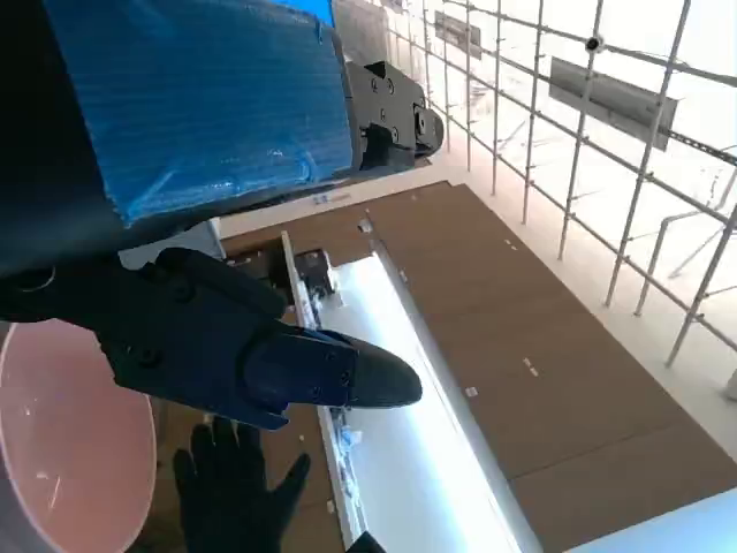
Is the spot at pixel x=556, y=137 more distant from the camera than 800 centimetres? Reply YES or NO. NO
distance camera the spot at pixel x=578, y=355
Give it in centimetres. Approximately 215.9 centimetres
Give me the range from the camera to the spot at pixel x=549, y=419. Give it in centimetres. Approximately 192.8 centimetres
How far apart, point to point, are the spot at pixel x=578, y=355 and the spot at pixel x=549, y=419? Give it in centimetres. Approximately 40.4 centimetres
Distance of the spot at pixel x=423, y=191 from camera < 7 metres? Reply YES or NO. YES
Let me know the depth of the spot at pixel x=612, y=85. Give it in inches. Approximately 104.3 inches
